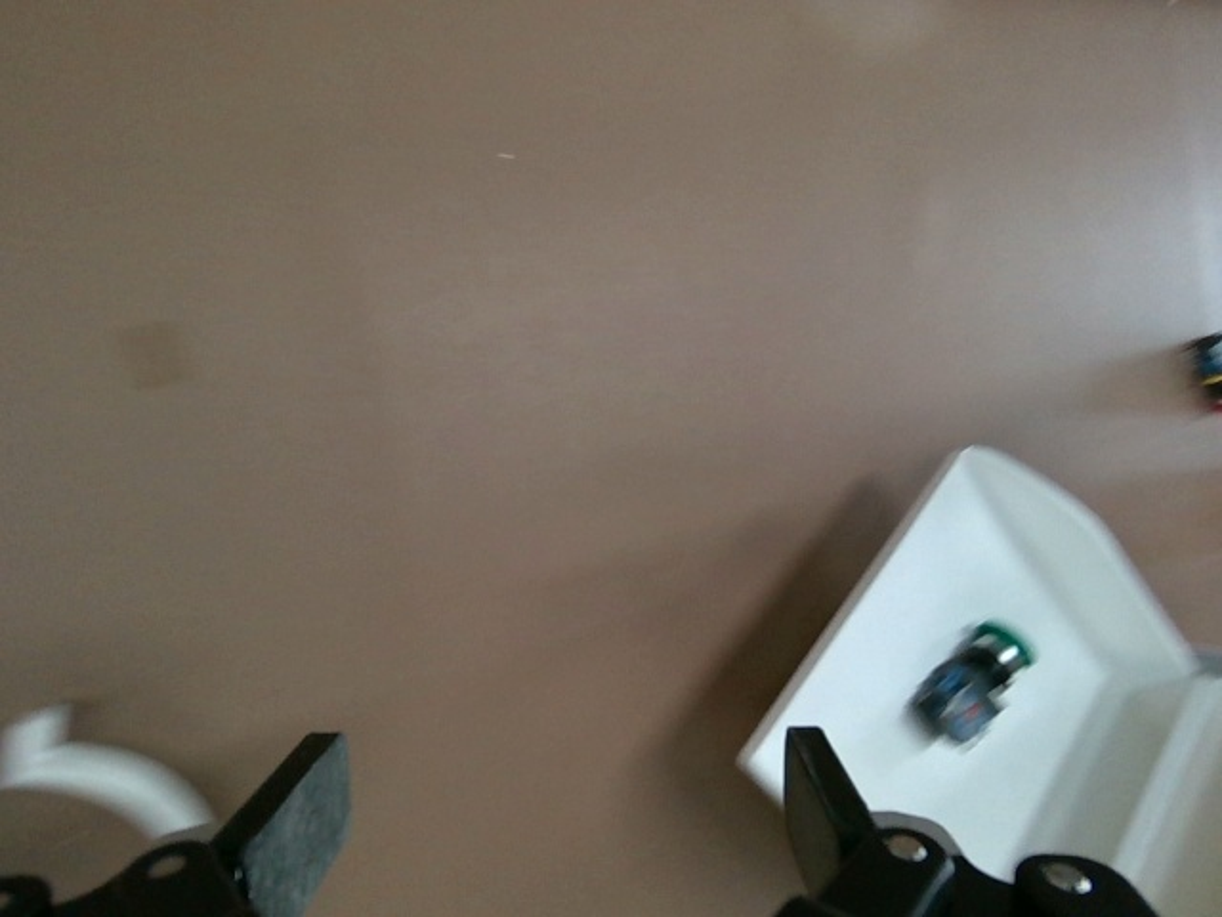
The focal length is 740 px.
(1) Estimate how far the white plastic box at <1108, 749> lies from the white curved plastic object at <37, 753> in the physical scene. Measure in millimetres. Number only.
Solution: 676
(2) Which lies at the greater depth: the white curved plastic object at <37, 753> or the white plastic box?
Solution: white plastic box
